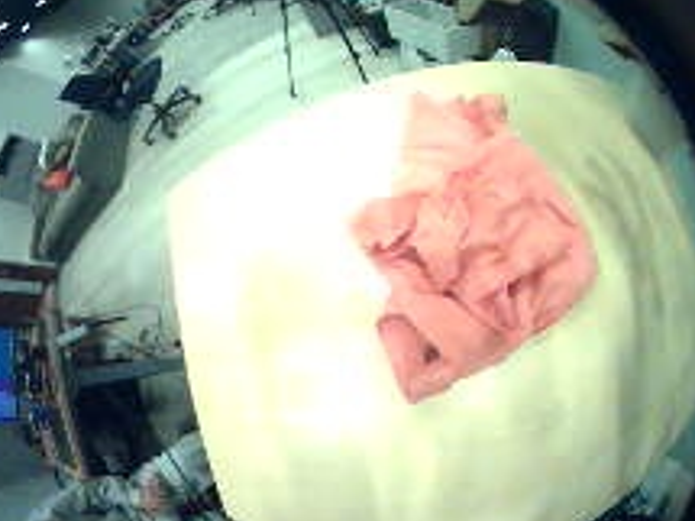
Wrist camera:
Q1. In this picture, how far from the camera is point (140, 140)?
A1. 1.985 metres or so.

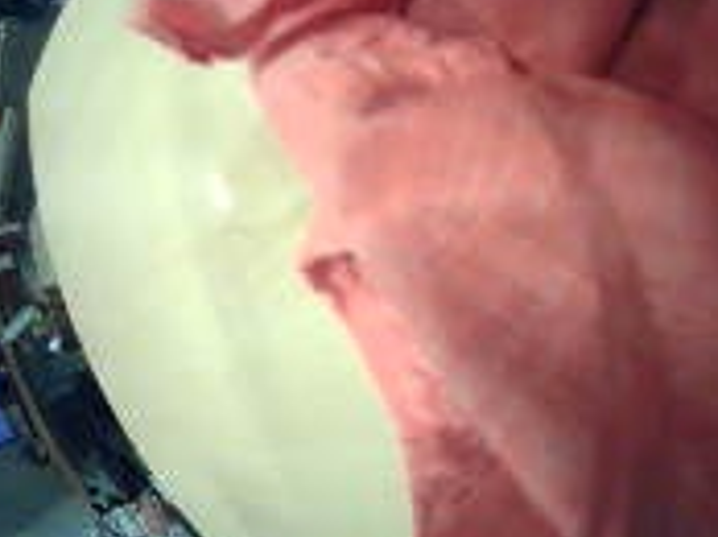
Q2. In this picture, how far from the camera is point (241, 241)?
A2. 0.125 metres or so.

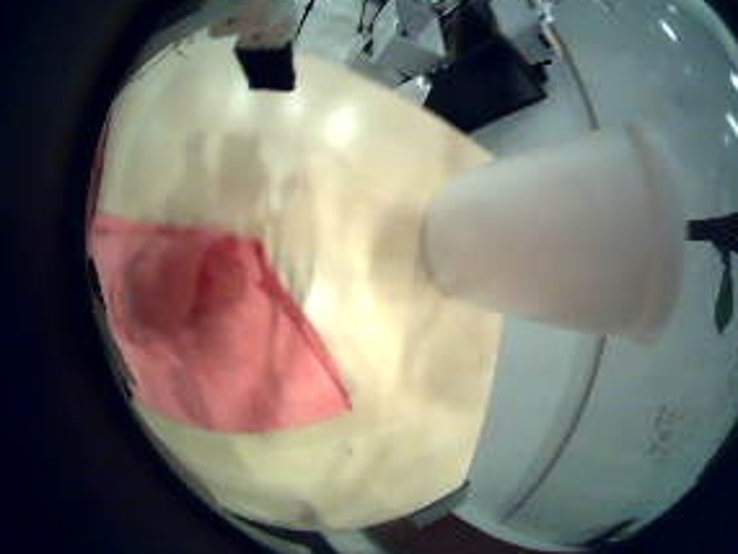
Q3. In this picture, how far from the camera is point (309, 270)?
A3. 0.170 metres or so.

